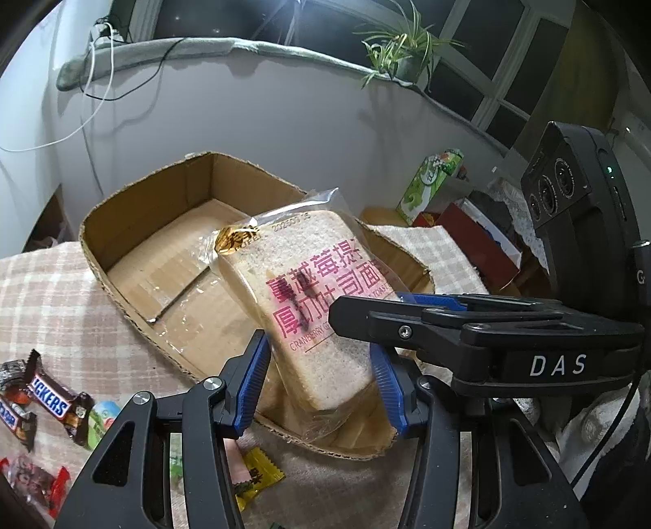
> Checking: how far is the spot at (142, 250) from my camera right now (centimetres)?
About 19.1 centimetres.
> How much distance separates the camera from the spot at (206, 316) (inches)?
About 7.1 inches.
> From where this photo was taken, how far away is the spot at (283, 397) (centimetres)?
About 15.5 centimetres.
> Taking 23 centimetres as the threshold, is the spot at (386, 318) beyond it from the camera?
No.
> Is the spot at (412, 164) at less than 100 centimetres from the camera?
Yes.
